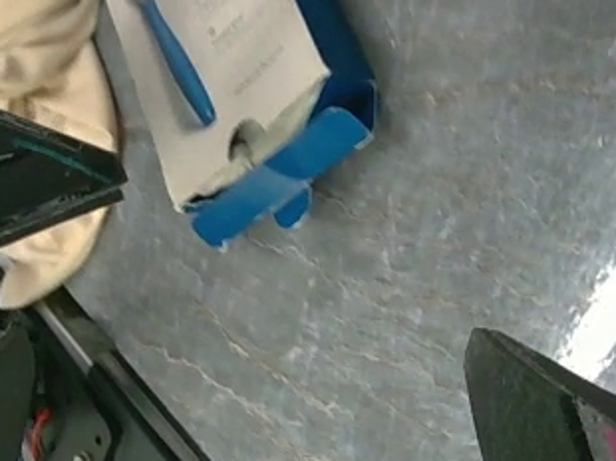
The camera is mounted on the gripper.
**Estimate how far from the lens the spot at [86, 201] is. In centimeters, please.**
It's roughly 27.9 centimeters from the lens.

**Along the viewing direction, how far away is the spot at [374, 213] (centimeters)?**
It's about 34.2 centimeters away.

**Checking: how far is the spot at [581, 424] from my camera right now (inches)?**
Depth: 4.0 inches.

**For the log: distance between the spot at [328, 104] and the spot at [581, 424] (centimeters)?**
Somewhere around 24.1 centimeters.

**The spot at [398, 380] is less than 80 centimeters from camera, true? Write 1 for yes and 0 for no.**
1

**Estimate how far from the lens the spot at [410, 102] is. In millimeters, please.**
Close to 331 millimeters.

